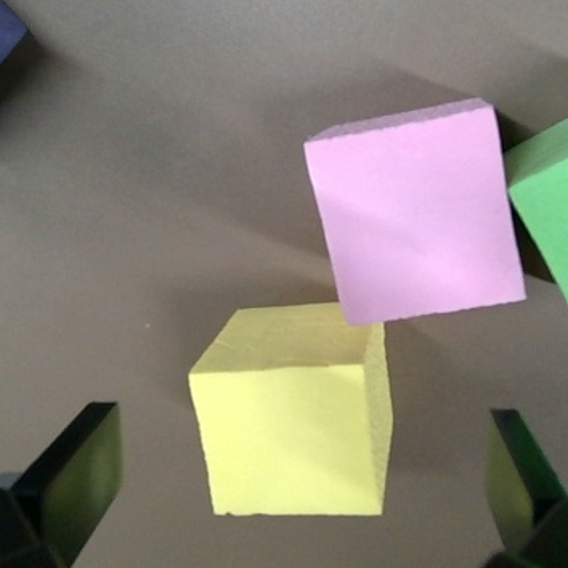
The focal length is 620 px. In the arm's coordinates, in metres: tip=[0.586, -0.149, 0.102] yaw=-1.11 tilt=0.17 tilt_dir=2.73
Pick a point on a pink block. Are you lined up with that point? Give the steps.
Pink block: pixel (408, 183)
Where the gripper would land: (334, 353)
Gap right in the picture ~ 0.026 m
Gap up in the picture ~ 0.061 m
Picture right, in the arm's axes = (cos(yaw), sin(yaw)) = (cos(-1.11), sin(-1.11)) = (0.445, -0.896)
Picture up, in the arm's axes = (-sin(yaw), cos(yaw)) = (0.896, 0.445)
Move = gap right * picture right + gap up * picture up = 0.026 * (0.445, -0.896) + 0.061 * (0.896, 0.445) = (0.066, 0.004) m
Goal = tip + move = (0.586, -0.149) + (0.066, 0.004) = (0.652, -0.145) m
Distance to move = sqrt(0.066**2 + 0.004**2) = 0.066 m
Lined up (within 0.02 m)? 0.066 >= 0.02, so no
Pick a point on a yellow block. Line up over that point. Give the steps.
Yellow block: pixel (291, 384)
Where the gripper would land: (334, 353)
Gap right in the picture ~ -0.015 m
Gap up in the picture ~ -0.010 m
Picture right, in the arm's axes = (cos(yaw), sin(yaw)) = (cos(-1.11), sin(-1.11)) = (0.445, -0.896)
Picture up, in the arm's axes = (-sin(yaw), cos(yaw)) = (0.896, 0.445)
Move = gap right * picture right + gap up * picture up = -0.015 * (0.445, -0.896) + (-0.010) * (0.896, 0.445) = (-0.016, 0.009) m
Goal = tip + move = (0.586, -0.149) + (-0.016, 0.009) = (0.570, -0.140) m
Distance to move = sqrt((-0.016)**2 + 0.009**2) = 0.018 m
Lined up before the move (within 0.02 m)? 0.018 < 0.02, so yes
